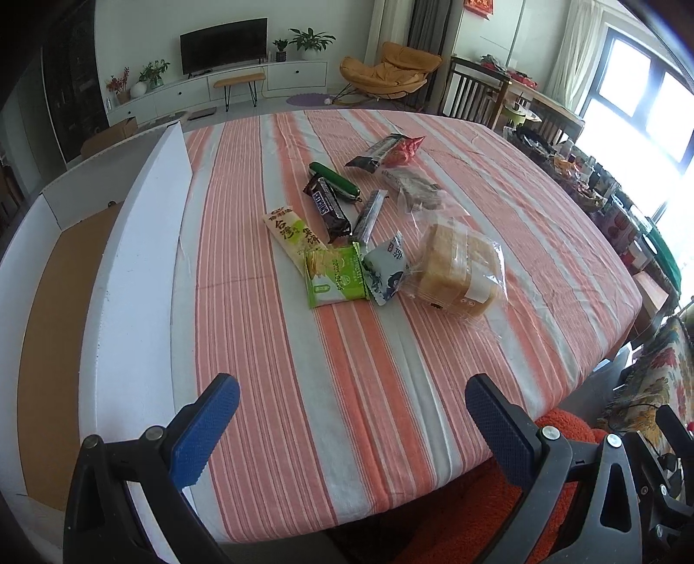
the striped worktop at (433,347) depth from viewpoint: 224 mm
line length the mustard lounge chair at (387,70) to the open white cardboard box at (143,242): 2337 mm
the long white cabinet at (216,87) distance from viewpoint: 1610 mm
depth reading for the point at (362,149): 414 mm
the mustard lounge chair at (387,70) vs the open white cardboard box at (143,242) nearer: the open white cardboard box
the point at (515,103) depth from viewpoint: 1282 mm
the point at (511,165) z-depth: 493 mm
